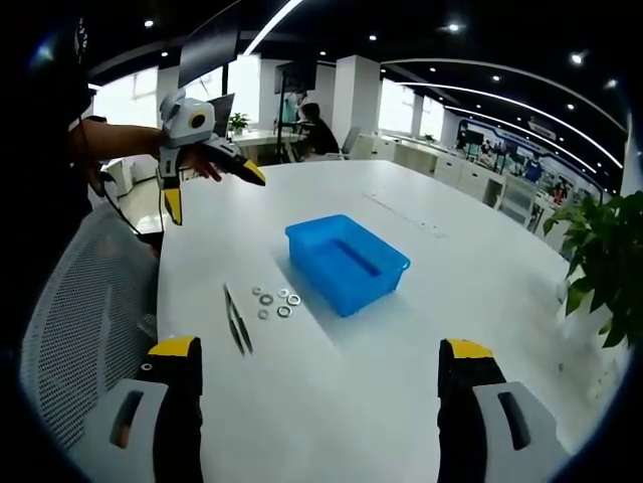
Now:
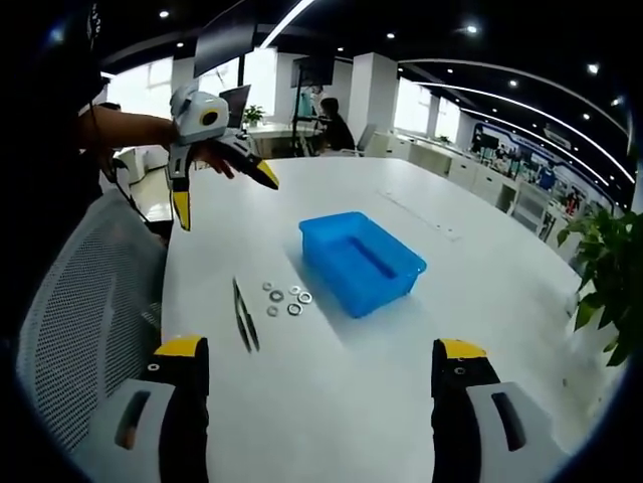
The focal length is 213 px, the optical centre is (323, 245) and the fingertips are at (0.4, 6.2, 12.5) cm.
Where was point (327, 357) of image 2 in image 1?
[317, 356]
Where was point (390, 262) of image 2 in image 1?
[375, 261]
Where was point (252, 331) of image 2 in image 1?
[244, 334]
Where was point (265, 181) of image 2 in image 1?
[253, 179]
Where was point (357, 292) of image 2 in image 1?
[344, 292]
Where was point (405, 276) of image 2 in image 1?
[389, 274]
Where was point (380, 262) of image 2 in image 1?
[365, 262]
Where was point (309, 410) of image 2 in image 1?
[303, 407]
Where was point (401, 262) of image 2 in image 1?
[385, 261]
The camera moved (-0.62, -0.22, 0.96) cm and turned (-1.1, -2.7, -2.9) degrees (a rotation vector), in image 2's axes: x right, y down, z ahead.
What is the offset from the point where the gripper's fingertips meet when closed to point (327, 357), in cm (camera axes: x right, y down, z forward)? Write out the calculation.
Same point in image 1: (317, 356)
Lens distortion: small
With the camera's turn undone = (317, 356) rotated by (1.1, 2.7, 2.9) degrees = (322, 351)
Disparity in y = 351 - 357 = -6 px, too small to triangulate
Depth: about 20.5 cm
Right of the camera: about 0.4 cm
Down from the camera: about 11.9 cm
From the fingertips = (right, down, depth) - fingertips = (0.4, 11.9, 20.5) - (0.4, 6.2, 12.5) = (0.0, 5.7, 8.0) cm
Between the fingers? no
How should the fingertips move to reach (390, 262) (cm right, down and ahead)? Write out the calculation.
Same point in image 1: (375, 261)
Lens distortion: small
With the camera's turn undone = (375, 261) rotated by (1.1, 2.7, 2.9) degrees = (385, 260)
Disparity in x = 385 - 390 = -5 px, too small to triangulate
Depth: about 32.5 cm
Right of the camera: about 10.5 cm
Down from the camera: about 2.6 cm
From the fingertips = (right, down, depth) - fingertips = (10.5, 2.6, 32.5) - (0.4, 6.2, 12.5) = (10.1, -3.6, 20.0) cm
Between the fingers? no
